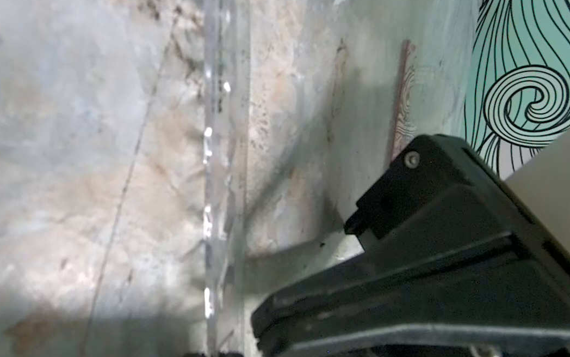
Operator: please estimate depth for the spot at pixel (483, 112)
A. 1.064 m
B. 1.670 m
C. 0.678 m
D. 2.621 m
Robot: C
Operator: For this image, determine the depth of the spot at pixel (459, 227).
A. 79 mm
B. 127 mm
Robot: B
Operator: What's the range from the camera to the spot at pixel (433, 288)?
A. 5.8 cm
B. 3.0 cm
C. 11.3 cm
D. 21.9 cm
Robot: C
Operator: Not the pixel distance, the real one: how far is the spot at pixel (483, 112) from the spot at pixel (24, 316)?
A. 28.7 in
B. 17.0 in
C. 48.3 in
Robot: A
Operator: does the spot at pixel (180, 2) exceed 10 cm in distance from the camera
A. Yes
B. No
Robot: B
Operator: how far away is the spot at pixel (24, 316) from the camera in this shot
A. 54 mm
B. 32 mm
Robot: A
